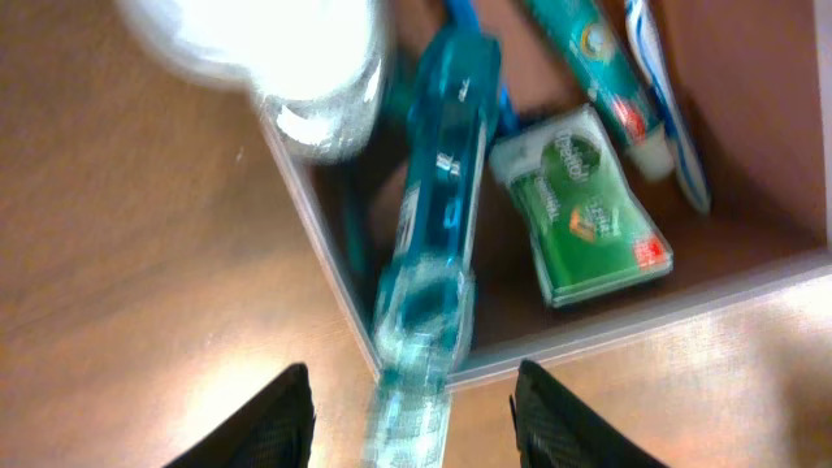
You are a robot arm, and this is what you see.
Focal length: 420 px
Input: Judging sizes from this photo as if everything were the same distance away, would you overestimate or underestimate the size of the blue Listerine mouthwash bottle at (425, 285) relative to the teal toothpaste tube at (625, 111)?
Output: overestimate
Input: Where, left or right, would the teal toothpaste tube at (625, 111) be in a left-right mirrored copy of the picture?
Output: left
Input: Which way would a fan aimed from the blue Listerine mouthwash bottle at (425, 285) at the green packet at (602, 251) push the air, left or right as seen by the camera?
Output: right
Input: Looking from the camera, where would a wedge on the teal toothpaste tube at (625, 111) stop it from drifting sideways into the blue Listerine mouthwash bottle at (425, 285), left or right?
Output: left
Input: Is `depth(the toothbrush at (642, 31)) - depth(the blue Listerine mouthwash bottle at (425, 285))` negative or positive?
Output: positive
